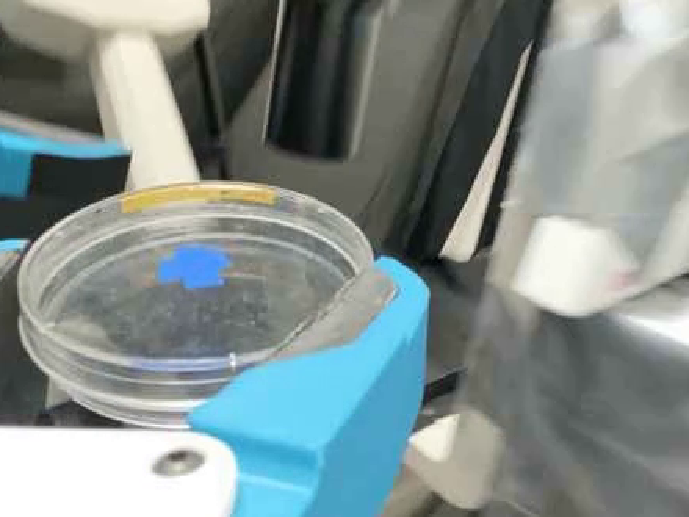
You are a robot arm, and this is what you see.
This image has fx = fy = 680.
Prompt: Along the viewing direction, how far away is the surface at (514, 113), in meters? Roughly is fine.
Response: 1.11 m

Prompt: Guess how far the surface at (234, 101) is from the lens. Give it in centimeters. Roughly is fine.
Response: 106 cm

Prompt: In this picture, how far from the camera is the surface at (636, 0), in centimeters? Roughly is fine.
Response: 18 cm

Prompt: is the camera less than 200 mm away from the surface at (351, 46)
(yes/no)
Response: No

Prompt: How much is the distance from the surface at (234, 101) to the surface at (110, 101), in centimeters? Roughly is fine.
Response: 63 cm

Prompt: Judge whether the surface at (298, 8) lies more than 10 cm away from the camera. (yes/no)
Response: Yes

